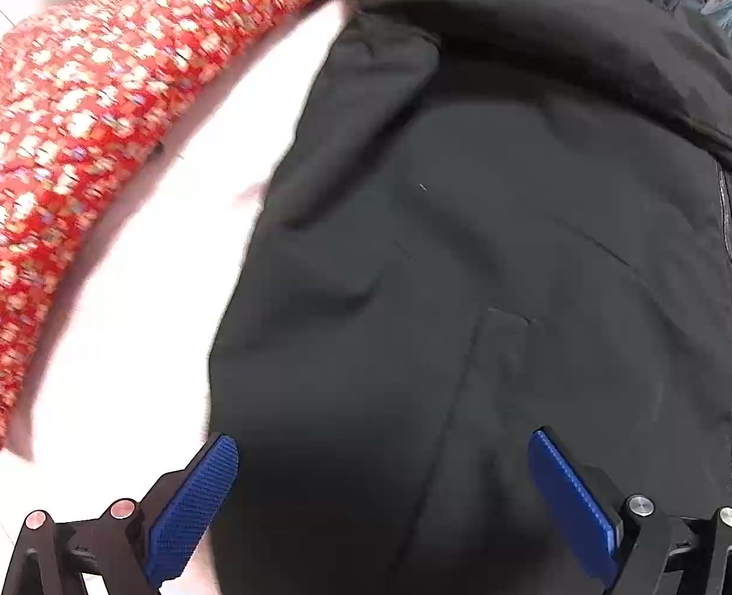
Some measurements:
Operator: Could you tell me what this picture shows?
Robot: A gripper with two blue-padded fingers is positioned over a dark garment, with a patterned red cloth lying nearby on a pale surface.
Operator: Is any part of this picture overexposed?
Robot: Yes, the pale area on the left side is so bright that it looks washed out.
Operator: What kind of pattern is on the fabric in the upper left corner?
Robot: It has a busy print of small pale flowers on a red background.
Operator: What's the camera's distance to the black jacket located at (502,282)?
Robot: 17.4 centimeters
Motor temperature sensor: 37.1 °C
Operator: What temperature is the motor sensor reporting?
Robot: 37.1 °C
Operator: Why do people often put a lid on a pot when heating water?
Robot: A lid traps heat and steam, so the water boils sooner.
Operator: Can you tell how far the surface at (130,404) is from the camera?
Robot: 18.9 centimeters
